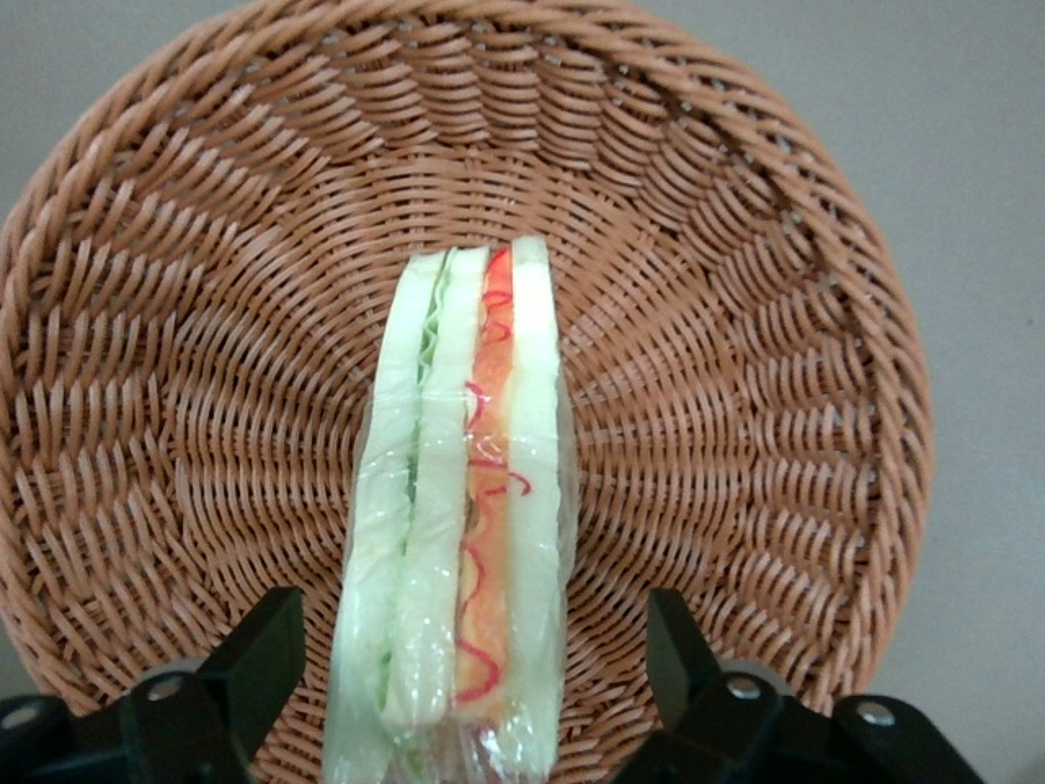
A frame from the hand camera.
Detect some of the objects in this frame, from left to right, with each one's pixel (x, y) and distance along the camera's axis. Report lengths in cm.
- brown wicker basket: [198, 280]; 22.3 cm
- wrapped sandwich: [448, 655]; 12.8 cm

